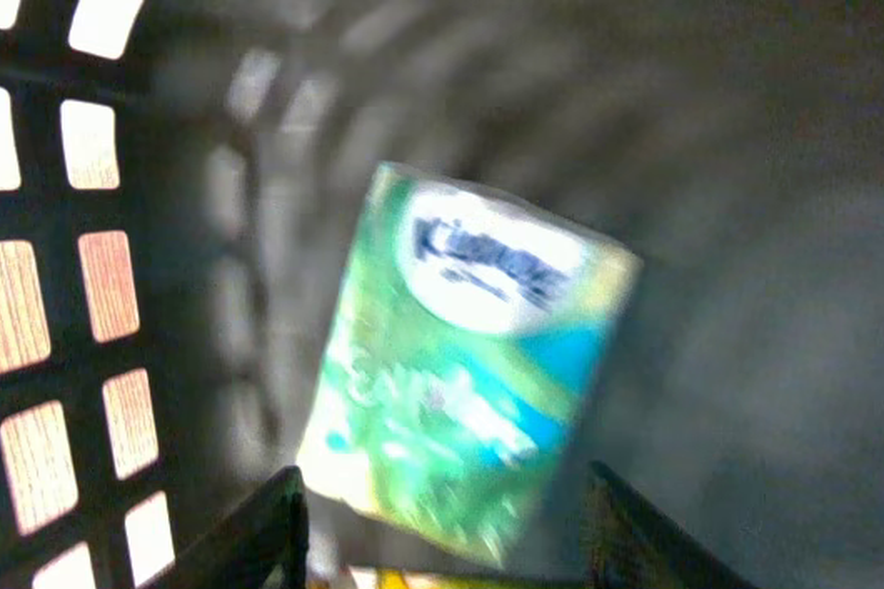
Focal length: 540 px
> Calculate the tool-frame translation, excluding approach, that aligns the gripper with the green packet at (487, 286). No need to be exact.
1 cm to the right, 3 cm up
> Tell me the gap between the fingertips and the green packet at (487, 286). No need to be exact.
4 cm
